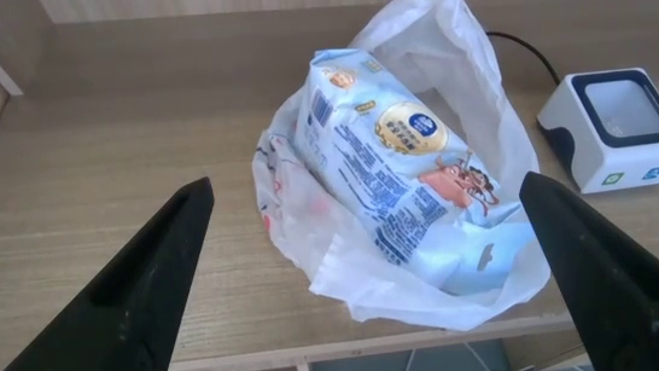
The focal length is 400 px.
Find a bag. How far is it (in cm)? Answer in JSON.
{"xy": [474, 270], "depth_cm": 28.2}
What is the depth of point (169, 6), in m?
0.515
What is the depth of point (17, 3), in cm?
44.5
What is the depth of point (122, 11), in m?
0.510
